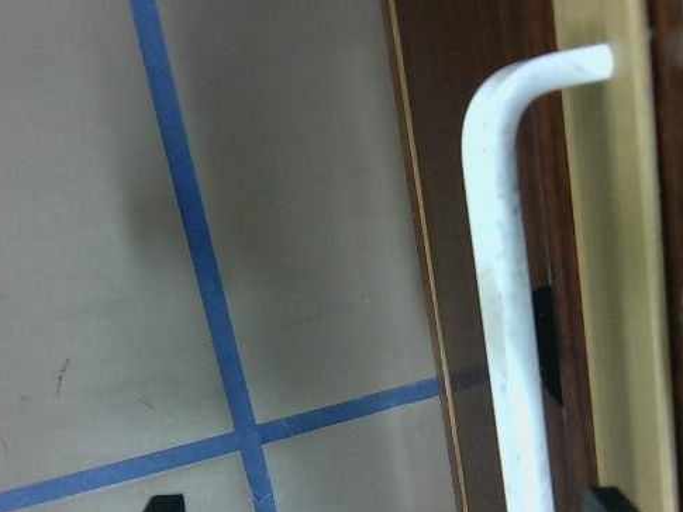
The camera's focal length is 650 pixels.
Tell me how far into the scene the spot at pixel <525, 211> sits, measured from the camera. Measure in meters. Roughly is fine. Leave out the unit.
0.18
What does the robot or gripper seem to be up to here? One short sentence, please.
It seems to be moving near a white handle, perhaps to grab it.
Compute the norm of the vector from the spot at pixel <525, 211> to the white bar handle at <504, 355>. Measure in meters. Roughly is fine. Leave out the unit.
0.05
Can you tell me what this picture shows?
A close view of a white bar handle on a dark brown wooden front, next to a grey surface marked with crossing lines of blue tape.
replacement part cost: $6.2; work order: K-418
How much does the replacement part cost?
$6.2
hey which is further back, the spot at pixel <299, 339> or the white bar handle at <504, 355>
spot at pixel <299, 339>
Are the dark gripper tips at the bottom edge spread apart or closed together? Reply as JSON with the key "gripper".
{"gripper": "spread apart"}
